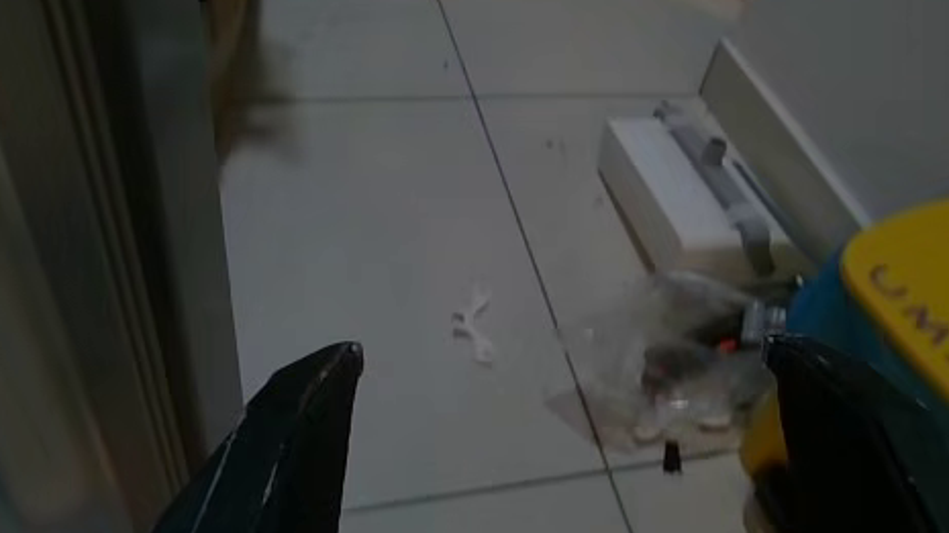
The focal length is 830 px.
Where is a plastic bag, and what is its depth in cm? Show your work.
Location: (666, 372)
Edge pixels: (582, 385), (748, 349)
Apparent span = √((748 − 582)² + (385 − 349)²) = 170 px
True span ≈ 18.5 cm
Depth = focal length × true span / apparent span = 830 × 18.5 / 170 = 90.3 cm
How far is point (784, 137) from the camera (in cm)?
114.2
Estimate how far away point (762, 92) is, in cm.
118.3
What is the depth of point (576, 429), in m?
0.858
